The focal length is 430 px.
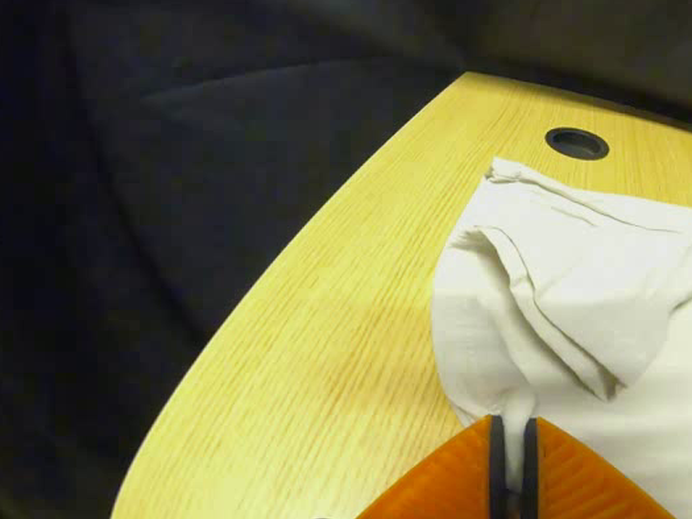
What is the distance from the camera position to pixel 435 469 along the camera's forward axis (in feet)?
0.352

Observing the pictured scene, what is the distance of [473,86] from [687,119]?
0.765ft

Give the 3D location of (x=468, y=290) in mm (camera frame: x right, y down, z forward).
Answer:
(56, 17, 189)

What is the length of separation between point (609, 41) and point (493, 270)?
0.304 meters

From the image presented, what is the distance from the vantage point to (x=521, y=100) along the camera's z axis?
35.3 cm

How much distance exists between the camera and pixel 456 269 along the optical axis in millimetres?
199

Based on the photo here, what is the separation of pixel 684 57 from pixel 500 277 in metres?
0.327

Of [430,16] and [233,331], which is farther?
[430,16]

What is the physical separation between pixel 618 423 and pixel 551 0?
388mm

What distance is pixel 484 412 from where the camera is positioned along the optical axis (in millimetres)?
144

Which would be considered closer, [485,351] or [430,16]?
[485,351]

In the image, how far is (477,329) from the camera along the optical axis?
17.3cm

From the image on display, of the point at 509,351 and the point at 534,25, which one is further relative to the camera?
the point at 534,25

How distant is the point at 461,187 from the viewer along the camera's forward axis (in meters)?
0.260

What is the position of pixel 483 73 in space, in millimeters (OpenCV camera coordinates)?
(130, -226, 391)

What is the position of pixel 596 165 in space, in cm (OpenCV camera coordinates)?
(18.2, -8.2, 26.5)

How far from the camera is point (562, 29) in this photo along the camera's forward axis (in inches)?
11.91

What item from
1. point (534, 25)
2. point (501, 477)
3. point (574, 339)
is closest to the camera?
point (501, 477)

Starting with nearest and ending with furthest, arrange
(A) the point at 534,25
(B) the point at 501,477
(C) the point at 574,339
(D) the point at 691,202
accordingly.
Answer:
(B) the point at 501,477
(C) the point at 574,339
(D) the point at 691,202
(A) the point at 534,25

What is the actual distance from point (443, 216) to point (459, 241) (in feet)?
0.110

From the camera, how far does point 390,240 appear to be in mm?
231

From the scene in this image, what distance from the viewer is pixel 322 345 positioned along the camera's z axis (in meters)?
0.186
